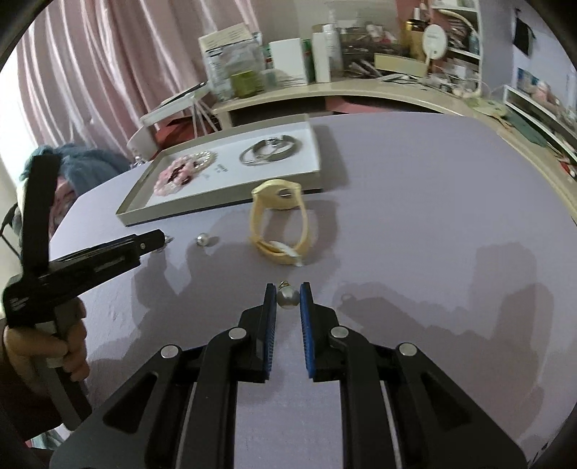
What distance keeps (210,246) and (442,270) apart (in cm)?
21.5

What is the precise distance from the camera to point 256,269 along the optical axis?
0.613 ft

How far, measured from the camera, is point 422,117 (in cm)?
34.2

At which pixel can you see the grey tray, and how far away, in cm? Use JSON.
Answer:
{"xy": [202, 207], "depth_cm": 24.9}

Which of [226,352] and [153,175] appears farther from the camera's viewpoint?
[153,175]

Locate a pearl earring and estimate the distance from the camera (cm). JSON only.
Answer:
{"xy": [287, 297], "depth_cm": 11.9}

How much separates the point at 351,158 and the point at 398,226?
124 millimetres

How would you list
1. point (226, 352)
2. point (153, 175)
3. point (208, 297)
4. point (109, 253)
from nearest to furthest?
point (226, 352), point (109, 253), point (208, 297), point (153, 175)

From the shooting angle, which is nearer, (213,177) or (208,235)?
(208,235)

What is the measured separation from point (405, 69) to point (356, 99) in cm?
33.0

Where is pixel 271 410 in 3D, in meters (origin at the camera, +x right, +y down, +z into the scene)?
(-0.011, 0.114, 0.111)

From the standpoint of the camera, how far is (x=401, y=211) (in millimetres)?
199

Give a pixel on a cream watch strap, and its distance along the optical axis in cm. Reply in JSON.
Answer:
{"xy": [280, 220], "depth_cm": 21.9}

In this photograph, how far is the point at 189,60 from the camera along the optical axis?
0.69 meters

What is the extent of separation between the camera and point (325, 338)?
7.7 centimetres

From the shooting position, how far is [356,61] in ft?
2.23

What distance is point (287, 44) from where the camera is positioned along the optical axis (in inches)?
21.16

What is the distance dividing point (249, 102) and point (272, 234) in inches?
23.02

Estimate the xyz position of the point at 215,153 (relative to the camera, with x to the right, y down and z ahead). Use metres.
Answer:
(-0.126, -0.142, 0.356)

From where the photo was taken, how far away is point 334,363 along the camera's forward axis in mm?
66
